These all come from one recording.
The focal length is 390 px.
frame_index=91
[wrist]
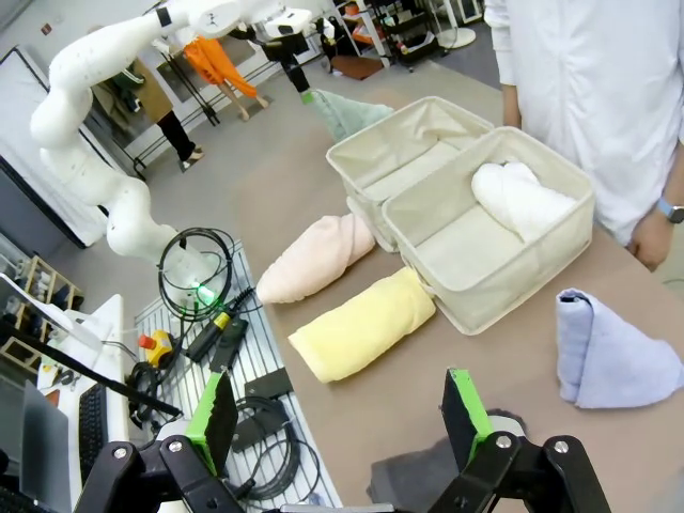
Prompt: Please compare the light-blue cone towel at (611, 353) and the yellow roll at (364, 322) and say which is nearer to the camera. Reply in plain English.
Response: When the light-blue cone towel at (611, 353) and the yellow roll at (364, 322) are compared by distance to the camera, the closer is the light-blue cone towel.

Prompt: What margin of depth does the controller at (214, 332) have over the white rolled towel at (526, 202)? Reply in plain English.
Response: From the viewpoint, the controller at (214, 332) is farther than the white rolled towel at (526, 202) by approximately 419 mm.

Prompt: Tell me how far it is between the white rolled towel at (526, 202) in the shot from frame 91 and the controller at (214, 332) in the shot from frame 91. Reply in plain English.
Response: A straight line from the white rolled towel at (526, 202) in the shot from frame 91 to the controller at (214, 332) in the shot from frame 91 would be 806 mm long.

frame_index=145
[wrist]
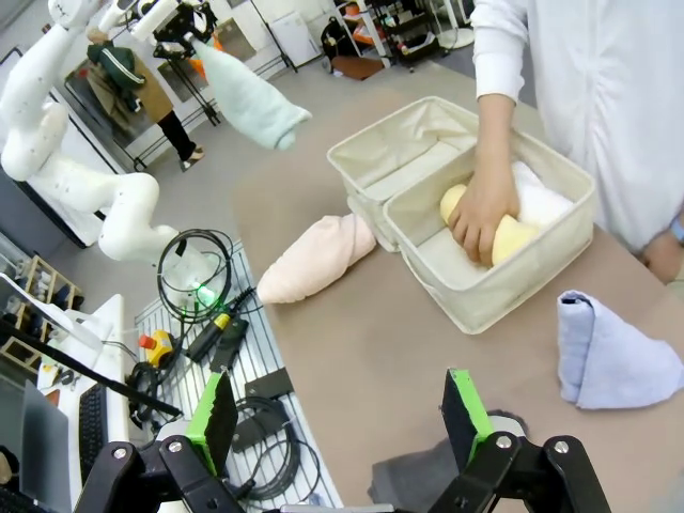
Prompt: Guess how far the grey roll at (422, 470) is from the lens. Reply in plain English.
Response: Seen from the camera, the grey roll at (422, 470) lies at a depth of 420 mm.

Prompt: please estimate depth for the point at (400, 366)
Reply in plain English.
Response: The point at (400, 366) is at a depth of 592 mm.

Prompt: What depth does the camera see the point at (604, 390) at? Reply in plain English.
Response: The estimated depth of the point at (604, 390) from the camera is 383 mm.

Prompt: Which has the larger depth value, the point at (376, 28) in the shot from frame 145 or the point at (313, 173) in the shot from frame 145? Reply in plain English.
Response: Given the point at (376, 28) in the shot from frame 145 and the point at (313, 173) in the shot from frame 145, the farther one from the lens is the point at (376, 28) in the shot from frame 145.

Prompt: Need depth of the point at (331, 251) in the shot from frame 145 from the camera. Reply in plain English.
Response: The depth of the point at (331, 251) in the shot from frame 145 is 699 mm.

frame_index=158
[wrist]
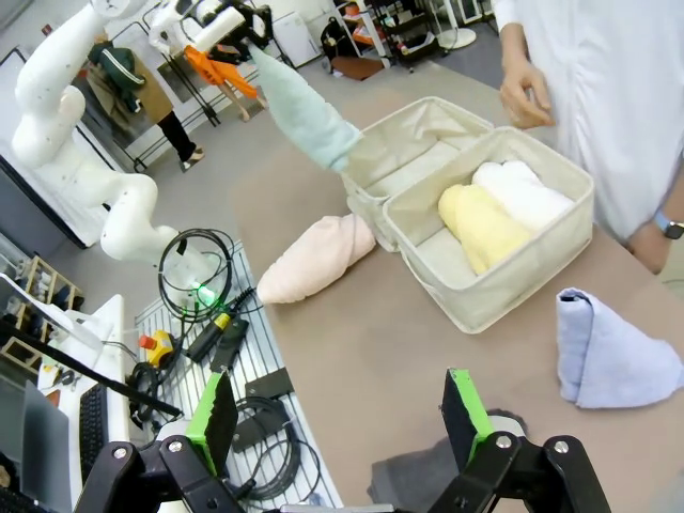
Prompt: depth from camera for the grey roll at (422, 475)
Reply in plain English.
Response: The distance from the camera to the grey roll at (422, 475) is 418 mm.

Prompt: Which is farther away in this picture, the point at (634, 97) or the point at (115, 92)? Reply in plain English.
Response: As for the point at (634, 97) and the point at (115, 92), the farther away is the point at (115, 92).

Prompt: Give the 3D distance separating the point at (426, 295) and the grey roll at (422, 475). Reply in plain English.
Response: Measured point to point, the point at (426, 295) and the grey roll at (422, 475) are 308 mm apart.

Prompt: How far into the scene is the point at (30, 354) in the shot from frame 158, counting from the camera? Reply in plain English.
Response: Looking through the camera, the point at (30, 354) in the shot from frame 158 is about 2504 mm away.

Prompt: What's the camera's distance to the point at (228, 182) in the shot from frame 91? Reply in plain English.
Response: The point at (228, 182) in the shot from frame 91 is at a depth of 3051 mm.

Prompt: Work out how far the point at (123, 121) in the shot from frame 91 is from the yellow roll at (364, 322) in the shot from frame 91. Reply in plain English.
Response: The yellow roll at (364, 322) in the shot from frame 91 lies at a distance from the point at (123, 121) in the shot from frame 91 of about 4132 mm.

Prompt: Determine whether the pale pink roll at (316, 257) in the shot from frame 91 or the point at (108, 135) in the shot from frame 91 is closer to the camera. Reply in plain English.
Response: Comparing the pale pink roll at (316, 257) in the shot from frame 91 with the point at (108, 135) in the shot from frame 91, the nearer to the camera is the pale pink roll at (316, 257) in the shot from frame 91.

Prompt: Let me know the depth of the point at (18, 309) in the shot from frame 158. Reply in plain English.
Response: As far as I can tell, the point at (18, 309) in the shot from frame 158 is 2200 mm from the camera.

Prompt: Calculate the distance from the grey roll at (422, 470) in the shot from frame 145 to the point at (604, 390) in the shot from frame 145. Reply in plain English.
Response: A straight line from the grey roll at (422, 470) in the shot from frame 145 to the point at (604, 390) in the shot from frame 145 would be 248 mm long.

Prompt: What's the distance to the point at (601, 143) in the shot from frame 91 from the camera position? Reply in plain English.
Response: The point at (601, 143) in the shot from frame 91 lies at roughly 498 mm from the camera.

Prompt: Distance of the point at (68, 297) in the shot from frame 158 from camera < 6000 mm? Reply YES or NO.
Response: YES

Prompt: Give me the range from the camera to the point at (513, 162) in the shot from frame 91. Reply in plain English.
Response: The camera is separated from the point at (513, 162) in the shot from frame 91 by 632 mm.

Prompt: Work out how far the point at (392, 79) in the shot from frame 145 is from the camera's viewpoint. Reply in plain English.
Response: Along the camera's viewing axis, the point at (392, 79) in the shot from frame 145 is 2933 mm out.

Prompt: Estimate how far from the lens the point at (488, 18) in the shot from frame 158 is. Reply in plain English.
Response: The depth of the point at (488, 18) in the shot from frame 158 is 2996 mm.

